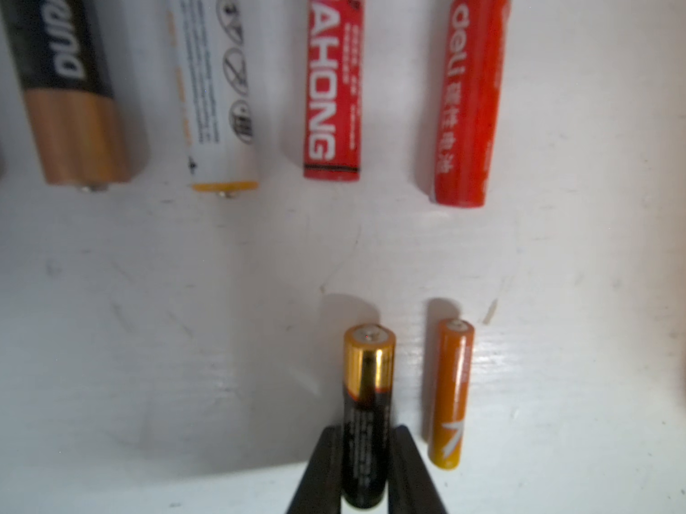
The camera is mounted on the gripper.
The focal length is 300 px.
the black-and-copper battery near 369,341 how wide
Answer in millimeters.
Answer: 12
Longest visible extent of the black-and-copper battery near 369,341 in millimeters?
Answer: 48
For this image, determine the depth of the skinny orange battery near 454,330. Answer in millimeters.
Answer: 84
